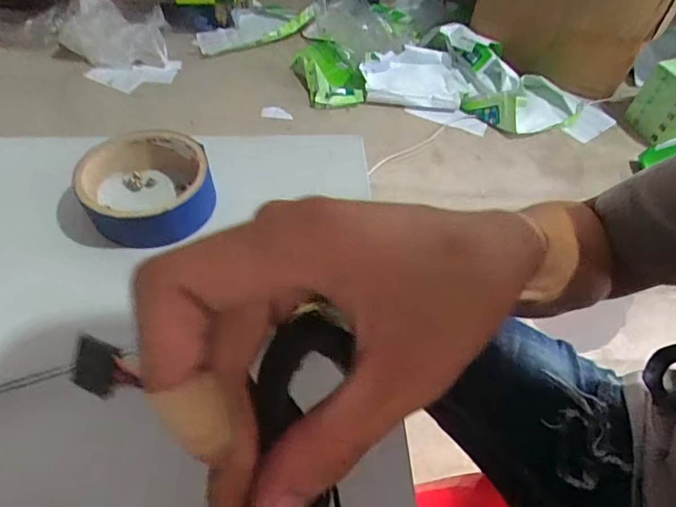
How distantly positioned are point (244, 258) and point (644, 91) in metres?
2.328

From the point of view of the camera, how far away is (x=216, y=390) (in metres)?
0.108

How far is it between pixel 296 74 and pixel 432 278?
1.802 meters

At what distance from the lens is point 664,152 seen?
1.595 m

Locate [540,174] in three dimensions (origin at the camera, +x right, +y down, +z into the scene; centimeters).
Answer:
(74.5, -29.0, 164.5)

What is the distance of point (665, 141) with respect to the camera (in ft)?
5.338

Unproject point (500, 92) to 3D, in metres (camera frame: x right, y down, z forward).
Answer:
(0.667, -0.660, 1.830)

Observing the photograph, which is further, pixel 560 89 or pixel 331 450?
pixel 560 89

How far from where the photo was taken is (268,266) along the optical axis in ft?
0.354

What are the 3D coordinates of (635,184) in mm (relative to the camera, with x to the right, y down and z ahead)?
(209, -48, 314)

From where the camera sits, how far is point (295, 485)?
11.8 centimetres

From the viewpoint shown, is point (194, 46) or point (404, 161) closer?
point (404, 161)

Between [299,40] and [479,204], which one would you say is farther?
[299,40]

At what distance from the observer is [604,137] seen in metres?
1.772

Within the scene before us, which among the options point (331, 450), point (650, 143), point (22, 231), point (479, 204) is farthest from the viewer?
point (650, 143)

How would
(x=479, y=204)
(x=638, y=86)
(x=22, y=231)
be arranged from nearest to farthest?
(x=22, y=231) < (x=479, y=204) < (x=638, y=86)

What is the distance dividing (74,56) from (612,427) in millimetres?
2112

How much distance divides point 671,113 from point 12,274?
2141mm

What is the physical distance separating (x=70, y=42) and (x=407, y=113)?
1378 millimetres

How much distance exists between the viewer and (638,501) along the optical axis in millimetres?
372

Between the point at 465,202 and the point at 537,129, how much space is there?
57.1 centimetres

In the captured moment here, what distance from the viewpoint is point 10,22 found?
184.2 centimetres

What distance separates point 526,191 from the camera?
159.5 centimetres
